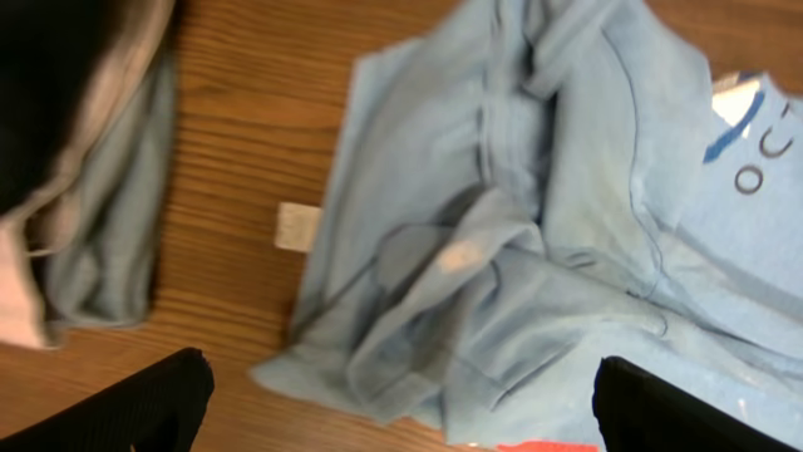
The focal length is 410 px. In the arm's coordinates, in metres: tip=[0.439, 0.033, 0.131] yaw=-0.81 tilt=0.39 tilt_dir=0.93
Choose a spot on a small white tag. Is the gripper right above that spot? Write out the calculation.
Small white tag: pixel (296, 221)
Going straight down, the gripper lands at: (416, 275)
Offset right in the image ≈ -0.069 m
Offset up in the image ≈ 0.027 m
Image right, in the arm's axes = (cos(yaw), sin(yaw)) = (cos(-0.81), sin(-0.81)) = (0.689, -0.724)
Image up, in the arm's axes = (-sin(yaw), cos(yaw)) = (0.724, 0.689)
Move = offset right * image right + offset up * image up = -0.069 * (0.689, -0.724) + 0.027 * (0.724, 0.689) = (-0.028, 0.069) m
Target = tip + move = (0.439, 0.033) + (-0.028, 0.069) = (0.411, 0.102) m
Length of the move = sqrt((-0.028)^2 + 0.069^2) = 0.074 m
Lined up (within 0.02 m)? 0.074 >= 0.02, so no
